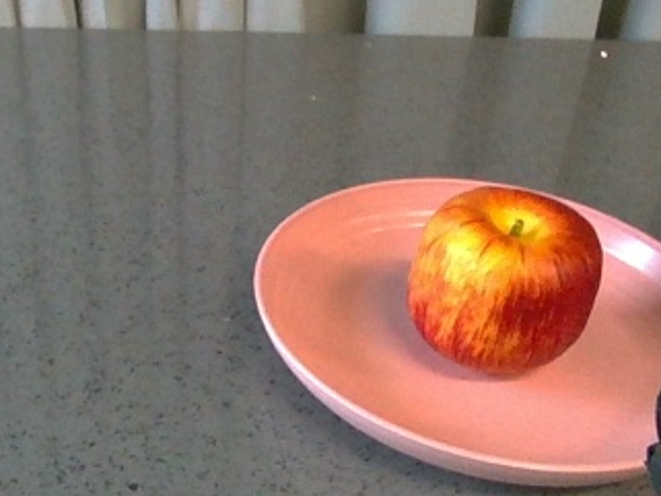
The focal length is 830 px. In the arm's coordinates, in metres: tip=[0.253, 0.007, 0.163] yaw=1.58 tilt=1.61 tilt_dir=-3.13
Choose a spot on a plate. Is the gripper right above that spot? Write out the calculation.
Plate: pixel (565, 424)
Going straight down, the gripper lands: below the picture
Gap right in the picture: about 0.122 m
Gap up in the picture: about 0.152 m
Picture right, in the arm's axes = (cos(yaw), sin(yaw)) = (cos(1.58), sin(1.58)) = (-0.009, 1.000)
Picture up, in the arm's axes = (-sin(yaw), cos(yaw)) = (-1.000, -0.009)
Move = gap right * picture right + gap up * picture up = 0.122 * (-0.009, 1.000) + 0.152 * (-1.000, -0.009) = (-0.153, 0.121) m
New position = tip + move = (0.253, 0.007) + (-0.153, 0.121) = (0.100, 0.128) m
Distance to move = sqrt((-0.153)^2 + 0.121^2) = 0.195 m
Lined up (within 0.02 m)? 0.195 >= 0.02, so no
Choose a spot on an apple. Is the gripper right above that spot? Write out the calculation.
Apple: pixel (505, 270)
Going straight down, the gripper lands: below the picture
Gap right in the picture: about 0.095 m
Gap up in the picture: about 0.169 m
Picture right, in the arm's axes = (cos(yaw), sin(yaw)) = (cos(1.58), sin(1.58)) = (-0.009, 1.000)
Picture up, in the arm's axes = (-sin(yaw), cos(yaw)) = (-1.000, -0.009)
Move = gap right * picture right + gap up * picture up = 0.095 * (-0.009, 1.000) + 0.169 * (-1.000, -0.009) = (-0.170, 0.093) m
New position = tip + move = (0.253, 0.007) + (-0.170, 0.093) = (0.083, 0.100) m
Distance to move = sqrt((-0.170)^2 + 0.093^2) = 0.194 m
Lined up (within 0.02 m)? 0.194 >= 0.02, so no
